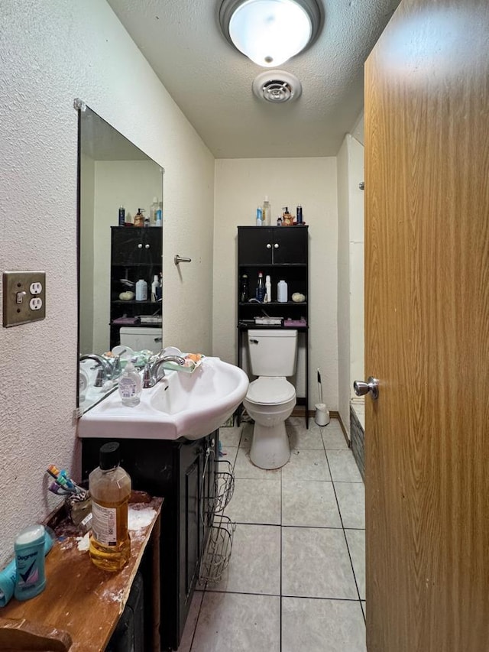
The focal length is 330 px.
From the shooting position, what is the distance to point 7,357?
29.1 inches

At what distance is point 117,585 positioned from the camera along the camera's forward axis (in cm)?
70

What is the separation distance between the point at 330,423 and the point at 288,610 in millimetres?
1683

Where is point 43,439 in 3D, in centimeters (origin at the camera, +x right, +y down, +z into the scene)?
(-52, 29, 86)

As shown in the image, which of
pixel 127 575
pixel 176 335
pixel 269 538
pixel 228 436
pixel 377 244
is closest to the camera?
pixel 127 575

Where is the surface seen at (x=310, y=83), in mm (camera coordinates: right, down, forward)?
(347, -1271, 1733)

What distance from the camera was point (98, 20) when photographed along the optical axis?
1.12 metres

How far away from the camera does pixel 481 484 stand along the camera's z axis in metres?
0.52

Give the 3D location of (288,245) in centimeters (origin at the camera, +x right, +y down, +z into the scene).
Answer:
(36, -66, 271)

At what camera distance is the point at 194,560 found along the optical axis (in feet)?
3.98

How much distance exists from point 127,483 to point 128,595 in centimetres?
23

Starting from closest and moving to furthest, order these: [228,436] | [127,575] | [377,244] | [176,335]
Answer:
[127,575] < [377,244] < [176,335] < [228,436]

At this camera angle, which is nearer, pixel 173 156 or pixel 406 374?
pixel 406 374

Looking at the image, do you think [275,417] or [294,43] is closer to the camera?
[294,43]

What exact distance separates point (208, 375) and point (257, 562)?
85 cm

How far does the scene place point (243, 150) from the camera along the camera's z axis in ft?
8.75

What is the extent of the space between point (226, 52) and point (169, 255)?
97 centimetres

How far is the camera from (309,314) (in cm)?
285

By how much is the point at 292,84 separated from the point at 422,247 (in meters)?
1.50

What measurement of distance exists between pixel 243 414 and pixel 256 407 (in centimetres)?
82

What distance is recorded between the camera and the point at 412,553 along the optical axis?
0.75 metres

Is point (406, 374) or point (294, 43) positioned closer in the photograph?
point (406, 374)

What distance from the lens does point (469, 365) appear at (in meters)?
0.55
